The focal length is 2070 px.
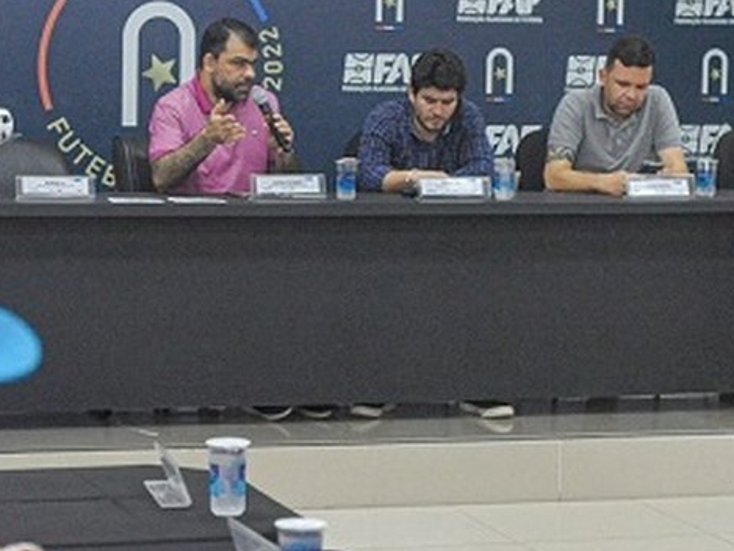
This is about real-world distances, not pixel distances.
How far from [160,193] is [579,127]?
143cm

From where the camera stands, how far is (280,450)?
576 centimetres

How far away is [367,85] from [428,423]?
267 centimetres

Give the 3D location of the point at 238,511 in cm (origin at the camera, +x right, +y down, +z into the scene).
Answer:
(-19, 34, 300)

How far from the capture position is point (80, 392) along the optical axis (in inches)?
241

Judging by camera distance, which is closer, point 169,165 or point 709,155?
point 169,165

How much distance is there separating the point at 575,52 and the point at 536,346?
2.83 meters

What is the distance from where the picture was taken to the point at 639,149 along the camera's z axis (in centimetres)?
687

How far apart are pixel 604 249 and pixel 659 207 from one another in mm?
222

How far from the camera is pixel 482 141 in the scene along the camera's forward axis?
658cm

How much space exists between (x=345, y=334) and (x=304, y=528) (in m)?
3.86

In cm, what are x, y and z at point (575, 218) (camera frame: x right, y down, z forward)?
(64, -18, 646)

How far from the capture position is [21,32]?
27.3 ft

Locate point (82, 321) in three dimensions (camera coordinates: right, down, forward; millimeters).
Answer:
(-840, 137, 6086)

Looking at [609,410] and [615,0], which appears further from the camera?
[615,0]

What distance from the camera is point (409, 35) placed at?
880cm

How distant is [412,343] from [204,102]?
99cm

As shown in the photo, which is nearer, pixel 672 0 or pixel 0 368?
pixel 0 368

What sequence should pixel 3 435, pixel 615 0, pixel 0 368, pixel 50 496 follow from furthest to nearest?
pixel 615 0 → pixel 3 435 → pixel 50 496 → pixel 0 368

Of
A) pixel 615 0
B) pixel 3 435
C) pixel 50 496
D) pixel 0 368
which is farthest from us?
pixel 615 0

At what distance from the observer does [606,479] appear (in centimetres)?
610

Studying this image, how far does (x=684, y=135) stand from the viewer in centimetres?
917

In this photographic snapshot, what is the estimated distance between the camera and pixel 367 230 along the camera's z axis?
20.6 ft
